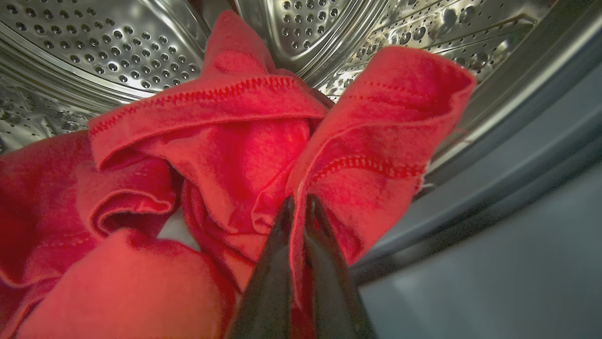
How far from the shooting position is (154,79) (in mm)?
295

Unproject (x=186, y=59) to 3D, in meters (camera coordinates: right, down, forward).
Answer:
(-0.149, -0.160, 0.287)

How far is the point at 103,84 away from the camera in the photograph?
0.901 feet

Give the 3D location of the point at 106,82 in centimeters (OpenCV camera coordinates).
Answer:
(-24.6, -12.8, 27.5)

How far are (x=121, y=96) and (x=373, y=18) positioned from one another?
344 millimetres

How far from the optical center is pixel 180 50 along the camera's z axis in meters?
0.28

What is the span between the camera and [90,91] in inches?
10.56

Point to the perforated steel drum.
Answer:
[117, 47]

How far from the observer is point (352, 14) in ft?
0.92

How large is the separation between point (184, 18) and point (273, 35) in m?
0.10

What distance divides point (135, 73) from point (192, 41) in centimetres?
8.6

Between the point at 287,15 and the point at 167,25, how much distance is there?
0.470 feet

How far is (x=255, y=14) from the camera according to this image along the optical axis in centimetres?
26.4

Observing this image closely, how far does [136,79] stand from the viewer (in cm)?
28.6

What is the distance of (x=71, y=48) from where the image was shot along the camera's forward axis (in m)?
0.24
